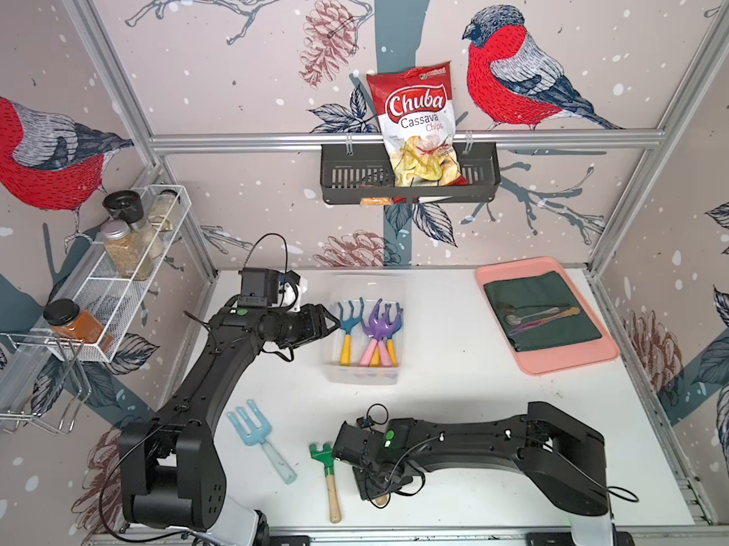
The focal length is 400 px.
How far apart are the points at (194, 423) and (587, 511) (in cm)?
46.9
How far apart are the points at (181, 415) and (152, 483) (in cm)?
8.0
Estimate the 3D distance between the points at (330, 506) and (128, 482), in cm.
44.5
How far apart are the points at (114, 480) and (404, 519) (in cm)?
61.0
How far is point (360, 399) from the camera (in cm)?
96.8
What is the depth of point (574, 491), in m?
0.455
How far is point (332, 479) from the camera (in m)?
0.834
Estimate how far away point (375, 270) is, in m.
1.265
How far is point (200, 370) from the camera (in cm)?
51.8
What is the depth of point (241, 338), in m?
0.576
